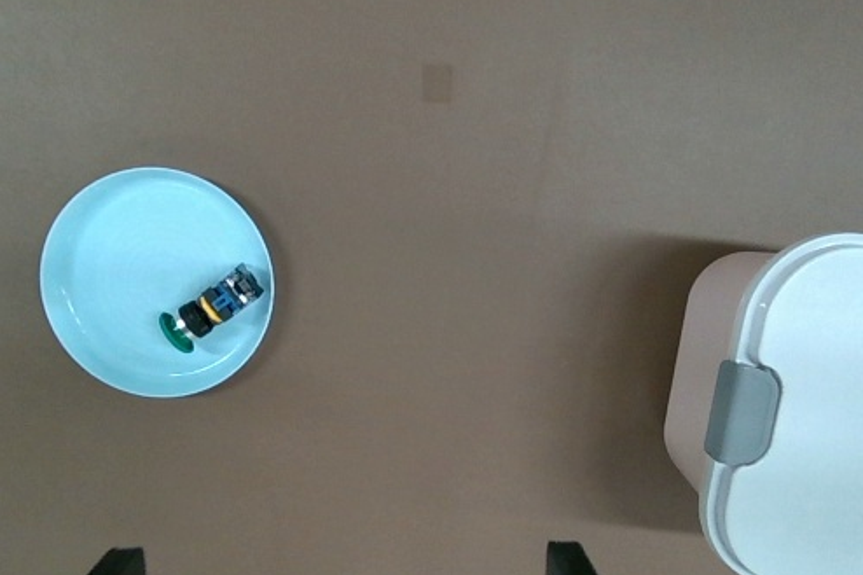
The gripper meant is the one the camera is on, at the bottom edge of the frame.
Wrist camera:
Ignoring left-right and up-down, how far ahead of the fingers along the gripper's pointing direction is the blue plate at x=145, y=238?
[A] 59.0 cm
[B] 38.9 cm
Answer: [B]
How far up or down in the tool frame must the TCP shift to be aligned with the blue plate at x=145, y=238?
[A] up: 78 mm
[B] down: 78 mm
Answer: [A]
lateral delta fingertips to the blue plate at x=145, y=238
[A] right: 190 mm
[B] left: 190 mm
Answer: [B]
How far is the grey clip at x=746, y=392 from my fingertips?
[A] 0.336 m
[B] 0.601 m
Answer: [A]
